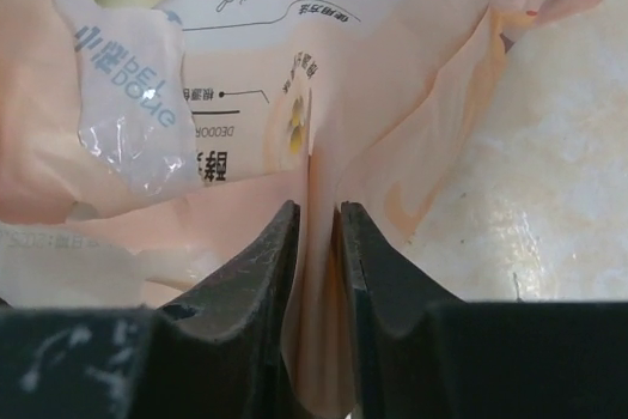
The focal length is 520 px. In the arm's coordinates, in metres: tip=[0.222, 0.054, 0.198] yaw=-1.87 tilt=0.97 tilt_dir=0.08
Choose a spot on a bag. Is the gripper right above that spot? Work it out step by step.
Bag: at (358, 24)
Spot straight below the gripper: (475, 173)
Offset right in the picture ≈ -0.004 m
Offset up in the picture ≈ 0.060 m
Picture right, in the arm's axes = (cos(yaw), sin(yaw)) = (cos(-1.87), sin(-1.87)) = (-0.295, -0.956)
Picture up, in the arm's axes = (-sin(yaw), cos(yaw)) = (0.956, -0.295)
Move = offset right × picture right + offset up × picture up = -0.004 × (-0.295, -0.956) + 0.060 × (0.956, -0.295) = (0.059, -0.014) m
Target = tip + move = (0.222, 0.054) + (0.059, -0.014) = (0.281, 0.040) m
Length of the move = √(0.059² + (-0.014)²) = 0.061 m
Lined up (within 0.02 m)? 0.061 ≥ 0.02, so no
